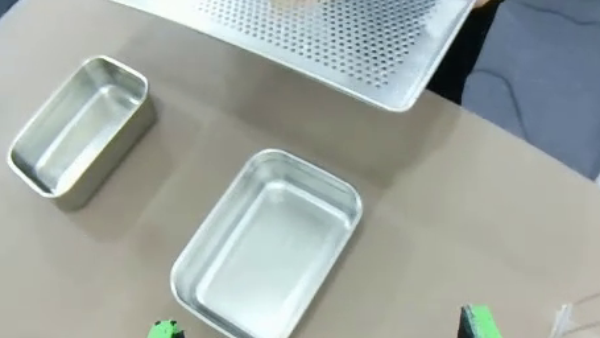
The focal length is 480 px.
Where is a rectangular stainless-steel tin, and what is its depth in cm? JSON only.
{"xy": [256, 262], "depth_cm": 50.2}
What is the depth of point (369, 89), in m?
0.339
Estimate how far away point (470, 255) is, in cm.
49.4
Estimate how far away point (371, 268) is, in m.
0.494
